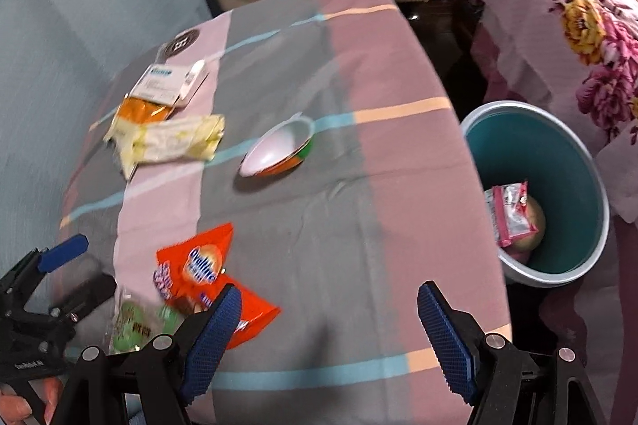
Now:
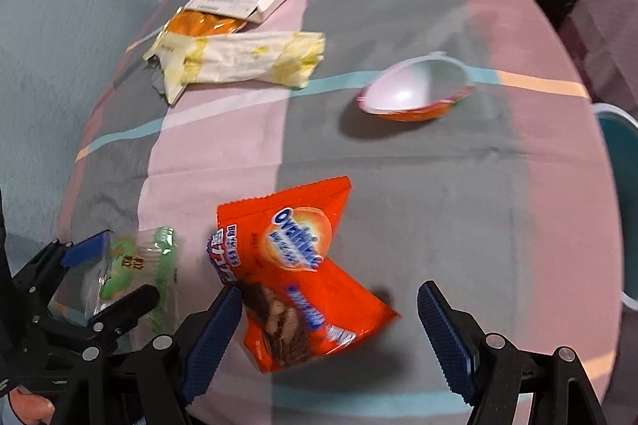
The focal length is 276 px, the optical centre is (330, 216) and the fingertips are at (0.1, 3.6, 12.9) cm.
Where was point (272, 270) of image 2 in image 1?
[191, 286]
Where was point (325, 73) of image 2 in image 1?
[225, 145]
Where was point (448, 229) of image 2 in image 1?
[307, 246]
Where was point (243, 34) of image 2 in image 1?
[170, 121]
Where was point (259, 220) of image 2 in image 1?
[181, 257]
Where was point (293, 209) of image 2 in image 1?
[200, 247]
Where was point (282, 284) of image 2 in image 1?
[197, 293]
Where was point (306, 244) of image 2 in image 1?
[206, 268]
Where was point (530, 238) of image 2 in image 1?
[378, 243]
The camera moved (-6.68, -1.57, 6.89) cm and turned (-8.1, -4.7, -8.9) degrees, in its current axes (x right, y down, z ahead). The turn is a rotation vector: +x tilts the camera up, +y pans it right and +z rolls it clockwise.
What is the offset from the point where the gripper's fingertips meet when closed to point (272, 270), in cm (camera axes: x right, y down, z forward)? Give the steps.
In image 1: (191, 286)
Lens distortion: too large to triangulate
Depth ≈ 11.4 cm
Right of the camera = (x - centre x) · depth / focal length = (272 - 330) · 11.4 / 276 = -2.4 cm
Down from the camera = (y - centre y) · depth / focal length = (270 - 216) · 11.4 / 276 = 2.2 cm
Offset = (right, down, depth) - fingertips = (-2.4, 2.2, 11.4) - (0.1, 3.6, 12.9) = (-2.5, -1.4, -1.5) cm
Between the fingers? maybe
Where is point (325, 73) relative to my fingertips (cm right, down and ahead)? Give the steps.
In image 1: (225, 145)
Lens distortion: too large to triangulate
Depth ≈ 18.6 cm
Right of the camera ≈ -0.4 cm
Down from the camera ≈ -10.6 cm
Offset = (right, down, depth) - fingertips = (-0.4, -10.6, 18.6) - (0.1, 3.6, 12.9) = (-0.5, -14.2, 5.7) cm
Between the fingers? no
